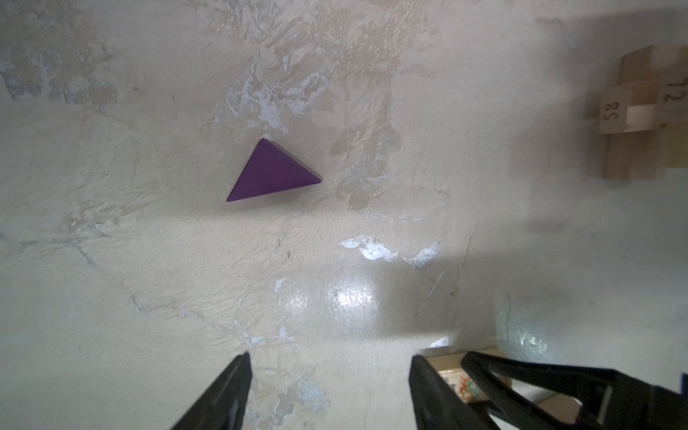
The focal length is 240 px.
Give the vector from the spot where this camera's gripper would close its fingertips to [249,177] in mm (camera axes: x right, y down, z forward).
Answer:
(-46, -67, 44)

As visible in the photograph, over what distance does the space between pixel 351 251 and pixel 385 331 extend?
2.61 inches

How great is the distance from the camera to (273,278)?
0.179m

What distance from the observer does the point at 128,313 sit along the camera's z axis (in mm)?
184

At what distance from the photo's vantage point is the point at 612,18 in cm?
15.3

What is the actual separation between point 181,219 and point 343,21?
16.6cm

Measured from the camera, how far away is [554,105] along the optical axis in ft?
0.526

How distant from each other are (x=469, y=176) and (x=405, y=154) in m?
0.048

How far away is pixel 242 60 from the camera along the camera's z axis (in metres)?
0.157

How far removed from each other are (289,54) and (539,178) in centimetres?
18.8

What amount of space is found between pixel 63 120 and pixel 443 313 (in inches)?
11.73

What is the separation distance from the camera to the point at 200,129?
0.163m

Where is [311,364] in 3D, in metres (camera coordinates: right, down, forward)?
(-0.015, 0.116, 0.190)

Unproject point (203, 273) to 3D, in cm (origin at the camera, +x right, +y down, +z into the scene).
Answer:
(-9.4, 4.6, 17.9)

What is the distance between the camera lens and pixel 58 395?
19.5 cm

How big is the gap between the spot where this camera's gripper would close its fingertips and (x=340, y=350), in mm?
109

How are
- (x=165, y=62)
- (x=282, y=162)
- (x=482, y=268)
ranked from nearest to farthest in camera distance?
1. (x=282, y=162)
2. (x=165, y=62)
3. (x=482, y=268)

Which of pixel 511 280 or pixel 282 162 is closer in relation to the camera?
pixel 282 162

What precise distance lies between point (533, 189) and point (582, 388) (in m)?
0.114

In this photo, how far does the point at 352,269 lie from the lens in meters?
0.178

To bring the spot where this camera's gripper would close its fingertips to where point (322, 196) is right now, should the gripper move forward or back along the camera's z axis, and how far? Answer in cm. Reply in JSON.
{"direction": "forward", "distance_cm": 7.6}

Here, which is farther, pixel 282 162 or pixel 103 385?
pixel 103 385

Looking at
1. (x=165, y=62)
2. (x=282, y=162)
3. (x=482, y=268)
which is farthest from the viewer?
(x=482, y=268)

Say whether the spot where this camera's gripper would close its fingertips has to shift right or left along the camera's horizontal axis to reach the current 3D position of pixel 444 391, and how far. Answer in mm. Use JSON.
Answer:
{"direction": "right", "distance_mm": 34}

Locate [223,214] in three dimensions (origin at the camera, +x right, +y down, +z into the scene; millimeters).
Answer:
(-76, 5, 172)

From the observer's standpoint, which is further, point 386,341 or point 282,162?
point 386,341

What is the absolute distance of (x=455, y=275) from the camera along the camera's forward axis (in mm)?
179
